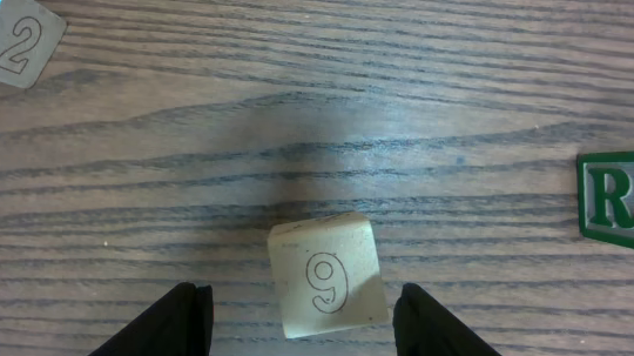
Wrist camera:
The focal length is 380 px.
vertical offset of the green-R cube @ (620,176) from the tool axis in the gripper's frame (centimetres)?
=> Shift 1.9 cm up to line up.
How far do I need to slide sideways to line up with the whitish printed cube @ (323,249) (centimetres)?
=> Around 1.1 cm to the right.
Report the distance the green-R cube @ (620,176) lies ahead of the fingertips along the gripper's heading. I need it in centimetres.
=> Estimated 3.3 cm.
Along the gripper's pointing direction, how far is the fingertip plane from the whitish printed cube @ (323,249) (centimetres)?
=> Looks like 1.9 cm.
